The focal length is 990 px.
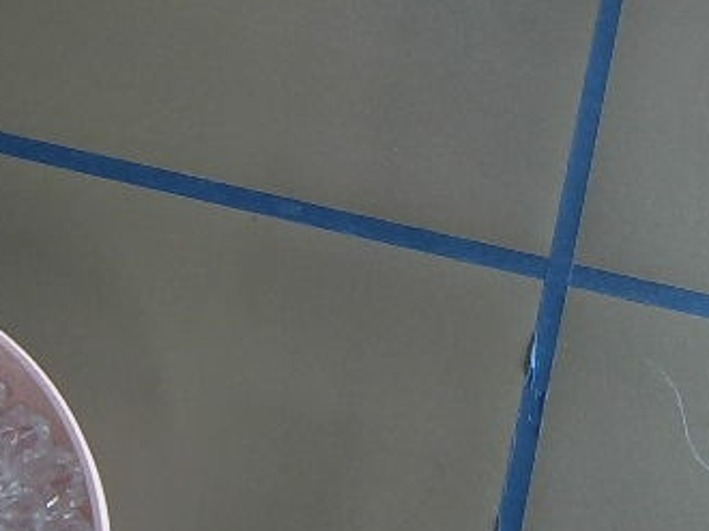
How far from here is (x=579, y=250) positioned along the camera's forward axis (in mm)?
435

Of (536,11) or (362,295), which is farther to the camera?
(536,11)

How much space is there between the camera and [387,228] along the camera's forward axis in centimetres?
43.7

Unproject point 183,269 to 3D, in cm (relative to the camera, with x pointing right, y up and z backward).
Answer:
(-7.4, -0.2, -43.3)

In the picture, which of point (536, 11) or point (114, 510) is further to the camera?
point (536, 11)

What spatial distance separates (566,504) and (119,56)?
0.278 m

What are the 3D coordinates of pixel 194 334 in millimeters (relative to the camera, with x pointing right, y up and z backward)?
(-69, -29, -427)

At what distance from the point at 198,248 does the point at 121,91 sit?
0.273ft

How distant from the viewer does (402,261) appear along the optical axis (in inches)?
17.08

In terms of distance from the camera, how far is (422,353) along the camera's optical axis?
1.396 feet

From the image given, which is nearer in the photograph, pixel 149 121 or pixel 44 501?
pixel 44 501

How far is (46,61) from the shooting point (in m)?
0.454

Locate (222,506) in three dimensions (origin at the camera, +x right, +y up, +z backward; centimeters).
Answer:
(-5.4, -9.8, -41.2)

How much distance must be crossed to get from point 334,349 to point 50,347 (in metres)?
0.121

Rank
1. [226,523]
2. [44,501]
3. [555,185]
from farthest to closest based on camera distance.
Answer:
[555,185] > [226,523] > [44,501]

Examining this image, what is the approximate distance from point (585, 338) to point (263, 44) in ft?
0.644

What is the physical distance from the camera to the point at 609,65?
453 mm

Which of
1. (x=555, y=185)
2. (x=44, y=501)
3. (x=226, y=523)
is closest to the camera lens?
(x=44, y=501)

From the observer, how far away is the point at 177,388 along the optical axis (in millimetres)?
422

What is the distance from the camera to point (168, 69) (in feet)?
1.486

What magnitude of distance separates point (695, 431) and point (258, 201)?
8.24 inches

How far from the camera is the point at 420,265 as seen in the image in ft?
1.422

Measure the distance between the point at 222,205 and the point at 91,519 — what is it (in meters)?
0.153
